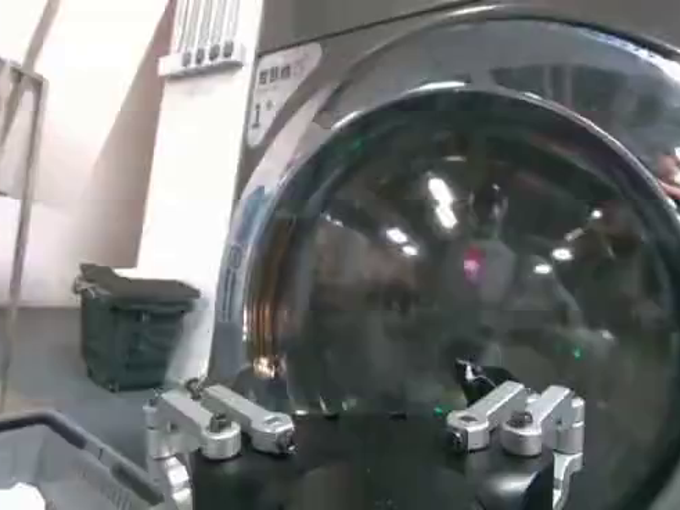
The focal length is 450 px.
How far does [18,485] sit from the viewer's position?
0.799 meters

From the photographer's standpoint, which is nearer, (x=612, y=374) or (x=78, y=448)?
(x=612, y=374)

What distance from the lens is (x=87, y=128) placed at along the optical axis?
1.563 metres

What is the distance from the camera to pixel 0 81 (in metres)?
1.276

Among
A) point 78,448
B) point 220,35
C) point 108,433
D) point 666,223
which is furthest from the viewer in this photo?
point 220,35

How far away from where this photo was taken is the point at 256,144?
1.931ft

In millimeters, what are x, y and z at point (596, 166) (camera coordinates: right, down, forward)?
(180, -62, 318)

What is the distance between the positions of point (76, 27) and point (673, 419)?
5.803 ft

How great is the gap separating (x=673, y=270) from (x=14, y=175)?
1.657m

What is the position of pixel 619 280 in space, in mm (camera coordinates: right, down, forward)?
(190, 17, 306)

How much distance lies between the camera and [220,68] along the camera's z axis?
195.5cm

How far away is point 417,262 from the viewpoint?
0.450m

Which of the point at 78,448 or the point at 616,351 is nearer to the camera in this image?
the point at 616,351

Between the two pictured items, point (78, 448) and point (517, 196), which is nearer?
point (517, 196)

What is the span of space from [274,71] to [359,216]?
0.244 m

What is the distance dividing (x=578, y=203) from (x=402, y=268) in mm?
176

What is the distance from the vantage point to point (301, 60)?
1.855 ft

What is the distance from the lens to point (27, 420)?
2.632 ft

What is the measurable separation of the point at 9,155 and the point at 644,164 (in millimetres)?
1619

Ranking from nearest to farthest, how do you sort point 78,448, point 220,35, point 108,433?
point 78,448 < point 108,433 < point 220,35

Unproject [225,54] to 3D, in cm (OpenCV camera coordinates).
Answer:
(-48.7, -84.4, 190.7)

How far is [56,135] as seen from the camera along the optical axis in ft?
4.822

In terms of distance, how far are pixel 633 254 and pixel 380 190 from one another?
9.54 inches
